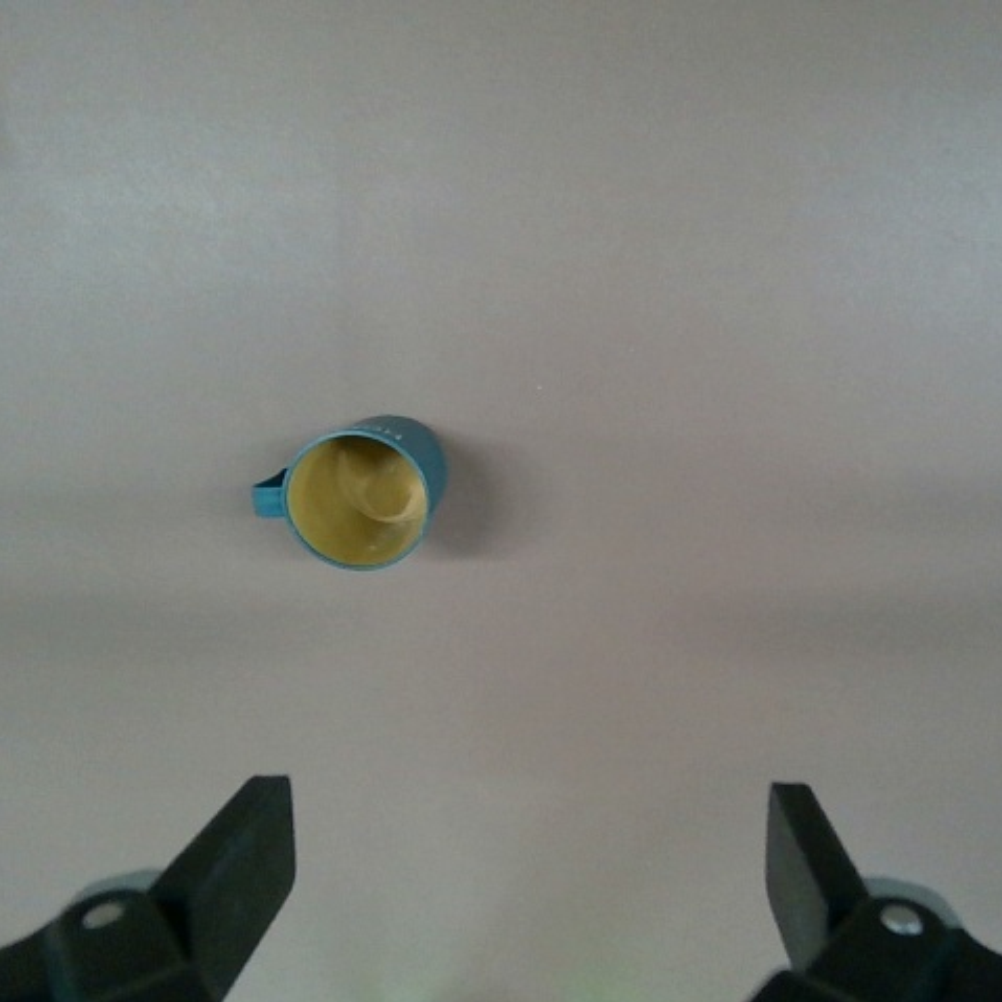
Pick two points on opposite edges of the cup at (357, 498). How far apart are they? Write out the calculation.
Real size ≈ 10.9 cm
Edge pixels: (301, 543), (436, 437)
Size in the image = √((436 − 301)² + (543 − 437)²) = 172 px
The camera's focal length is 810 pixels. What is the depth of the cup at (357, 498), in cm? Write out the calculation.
Distance from the camera = focal length × real size ÷ size in the image = 810 × 10.9 ÷ 172 = 51.3 cm
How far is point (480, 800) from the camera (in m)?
0.61
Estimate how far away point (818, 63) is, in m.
0.49
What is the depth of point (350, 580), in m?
0.57
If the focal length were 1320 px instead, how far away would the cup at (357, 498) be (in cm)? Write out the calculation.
Distance from the camera = focal length × real size ÷ size in the image = 1320 × 10.9 ÷ 172 = 83.7 cm
